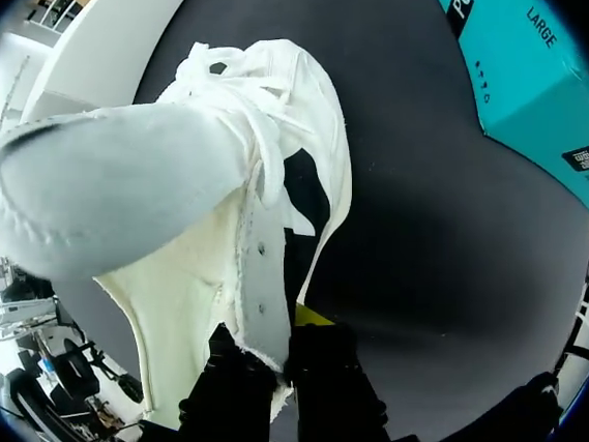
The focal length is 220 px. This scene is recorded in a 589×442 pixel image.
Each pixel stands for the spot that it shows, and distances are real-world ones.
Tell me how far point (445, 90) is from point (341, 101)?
0.109 metres

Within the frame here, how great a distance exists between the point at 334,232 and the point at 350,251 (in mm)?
19

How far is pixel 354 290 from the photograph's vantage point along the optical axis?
0.530 feet

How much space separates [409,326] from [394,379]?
62mm

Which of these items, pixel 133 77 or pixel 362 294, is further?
pixel 133 77

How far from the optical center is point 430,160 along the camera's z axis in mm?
149

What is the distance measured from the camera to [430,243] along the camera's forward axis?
15.1 centimetres

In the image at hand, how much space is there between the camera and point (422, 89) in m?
0.147

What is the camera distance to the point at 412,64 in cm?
14.7

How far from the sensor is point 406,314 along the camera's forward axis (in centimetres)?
15.4

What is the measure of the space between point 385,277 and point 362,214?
0.053 meters

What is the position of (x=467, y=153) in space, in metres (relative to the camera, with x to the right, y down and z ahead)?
(0.153, -0.060, 0.142)

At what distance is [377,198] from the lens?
0.518ft

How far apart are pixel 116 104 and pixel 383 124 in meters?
0.304

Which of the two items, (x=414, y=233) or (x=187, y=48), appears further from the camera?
(x=187, y=48)

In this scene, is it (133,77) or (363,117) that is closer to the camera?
(363,117)

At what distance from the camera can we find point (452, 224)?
14.6 centimetres

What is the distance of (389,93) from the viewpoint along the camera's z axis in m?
0.153

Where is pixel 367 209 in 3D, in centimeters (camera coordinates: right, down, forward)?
(5.6, -0.9, 16.0)

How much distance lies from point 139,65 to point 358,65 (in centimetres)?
28.3

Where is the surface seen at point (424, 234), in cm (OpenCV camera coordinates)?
(10.3, 1.0, 15.1)
